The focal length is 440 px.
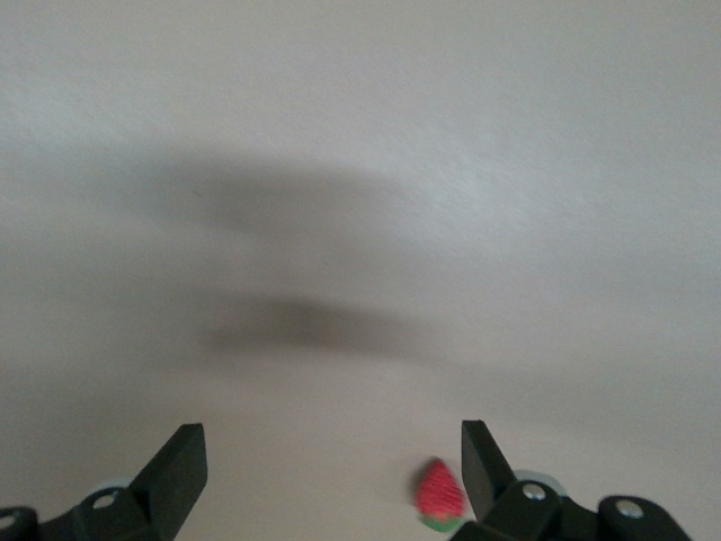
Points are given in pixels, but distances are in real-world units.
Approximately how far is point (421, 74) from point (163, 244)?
181 millimetres

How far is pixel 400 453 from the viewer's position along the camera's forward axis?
0.288 metres

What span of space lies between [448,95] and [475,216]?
71mm

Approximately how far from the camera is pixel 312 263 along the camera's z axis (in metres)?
0.264

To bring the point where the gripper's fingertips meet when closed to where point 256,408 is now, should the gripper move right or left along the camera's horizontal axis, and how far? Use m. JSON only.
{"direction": "left", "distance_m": 0.058}

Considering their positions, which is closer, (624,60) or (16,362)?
(624,60)

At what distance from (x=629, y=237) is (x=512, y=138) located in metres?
0.094

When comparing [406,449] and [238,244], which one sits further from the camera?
[406,449]

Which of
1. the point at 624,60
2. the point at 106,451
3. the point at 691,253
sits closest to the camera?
the point at 624,60

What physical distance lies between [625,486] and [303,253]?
26.6 cm

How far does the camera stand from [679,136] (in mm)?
251

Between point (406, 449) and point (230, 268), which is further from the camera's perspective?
point (406, 449)

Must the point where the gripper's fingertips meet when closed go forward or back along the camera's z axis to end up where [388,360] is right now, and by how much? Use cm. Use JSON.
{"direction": "forward", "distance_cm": 11.2}

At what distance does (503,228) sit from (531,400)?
0.374 ft

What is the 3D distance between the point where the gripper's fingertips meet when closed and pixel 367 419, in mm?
125

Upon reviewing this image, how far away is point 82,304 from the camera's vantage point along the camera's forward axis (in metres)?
0.269

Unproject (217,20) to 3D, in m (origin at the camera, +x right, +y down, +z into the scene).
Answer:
(-0.080, -0.139, 0.239)

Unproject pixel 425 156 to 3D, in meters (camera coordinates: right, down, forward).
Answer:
(0.036, -0.067, 0.253)

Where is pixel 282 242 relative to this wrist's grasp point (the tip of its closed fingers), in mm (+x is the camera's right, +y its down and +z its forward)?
(-38, -77, 98)

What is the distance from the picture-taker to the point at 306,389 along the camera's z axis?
279 mm

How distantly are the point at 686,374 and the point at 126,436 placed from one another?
366 millimetres

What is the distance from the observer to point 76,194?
25.6cm

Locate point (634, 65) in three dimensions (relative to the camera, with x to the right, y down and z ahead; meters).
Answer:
(0.153, -0.116, 0.243)

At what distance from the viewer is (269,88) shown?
0.245m

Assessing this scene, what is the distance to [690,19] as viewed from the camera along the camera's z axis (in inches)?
9.42

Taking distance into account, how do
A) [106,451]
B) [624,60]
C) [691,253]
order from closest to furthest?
1. [624,60]
2. [691,253]
3. [106,451]

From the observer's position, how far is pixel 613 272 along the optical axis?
10.43 inches
